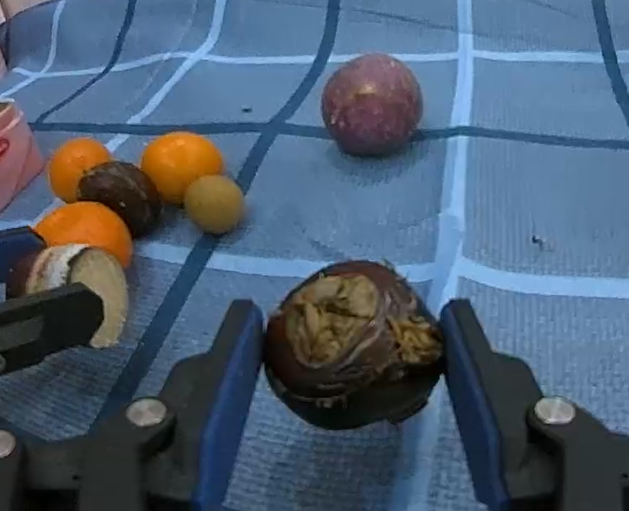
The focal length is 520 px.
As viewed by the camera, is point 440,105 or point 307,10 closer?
point 440,105

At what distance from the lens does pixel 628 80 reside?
280mm

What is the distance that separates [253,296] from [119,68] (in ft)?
1.04

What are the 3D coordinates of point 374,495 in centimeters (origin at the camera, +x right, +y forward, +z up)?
(1.5, 13.3, -6.7)

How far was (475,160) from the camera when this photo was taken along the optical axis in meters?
0.24

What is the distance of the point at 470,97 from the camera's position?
0.29m

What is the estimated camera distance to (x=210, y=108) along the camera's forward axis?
1.055 ft

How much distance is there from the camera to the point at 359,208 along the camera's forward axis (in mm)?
229

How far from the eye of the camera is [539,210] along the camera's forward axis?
20.8 centimetres

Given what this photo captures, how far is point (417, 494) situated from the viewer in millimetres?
129

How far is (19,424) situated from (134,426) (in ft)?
0.40

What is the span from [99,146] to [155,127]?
6.5 cm

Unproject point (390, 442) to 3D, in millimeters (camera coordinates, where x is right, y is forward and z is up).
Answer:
(21, 144, -55)

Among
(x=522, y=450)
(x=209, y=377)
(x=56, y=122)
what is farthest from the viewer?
(x=56, y=122)

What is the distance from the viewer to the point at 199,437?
0.260 feet

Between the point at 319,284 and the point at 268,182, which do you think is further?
the point at 268,182

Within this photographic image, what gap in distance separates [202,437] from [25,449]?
0.03 meters

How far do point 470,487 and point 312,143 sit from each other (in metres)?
0.20

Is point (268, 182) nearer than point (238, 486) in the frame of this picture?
No

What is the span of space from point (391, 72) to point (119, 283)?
0.15 meters

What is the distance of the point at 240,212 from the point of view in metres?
0.22

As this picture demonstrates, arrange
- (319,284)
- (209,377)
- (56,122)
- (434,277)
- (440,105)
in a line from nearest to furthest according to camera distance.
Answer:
1. (209,377)
2. (319,284)
3. (434,277)
4. (440,105)
5. (56,122)

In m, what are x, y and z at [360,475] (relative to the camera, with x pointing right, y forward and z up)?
(0.012, 0.139, -0.063)
